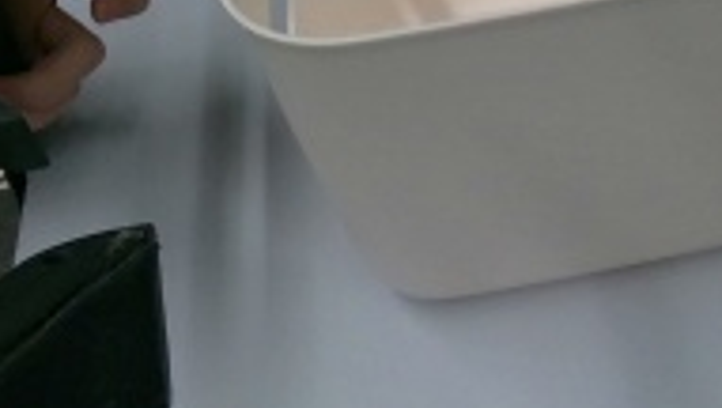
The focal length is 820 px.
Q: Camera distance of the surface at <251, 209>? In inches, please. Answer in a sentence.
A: The surface at <251, 209> sits 14.4 inches from the camera.
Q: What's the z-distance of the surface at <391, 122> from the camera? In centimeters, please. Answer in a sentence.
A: From the viewpoint of this photo, the surface at <391, 122> is 22.2 centimeters away.
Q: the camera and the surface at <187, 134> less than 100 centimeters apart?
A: Yes
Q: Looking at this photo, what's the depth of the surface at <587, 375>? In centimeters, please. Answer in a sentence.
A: Measured from the camera, the surface at <587, 375> is 28.6 centimeters away.
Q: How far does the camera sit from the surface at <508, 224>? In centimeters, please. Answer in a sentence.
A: The distance from the camera to the surface at <508, 224> is 26.7 centimeters.
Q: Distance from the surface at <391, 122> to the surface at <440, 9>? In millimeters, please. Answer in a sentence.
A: As the crow flies, the surface at <440, 9> to the surface at <391, 122> is 195 millimeters.
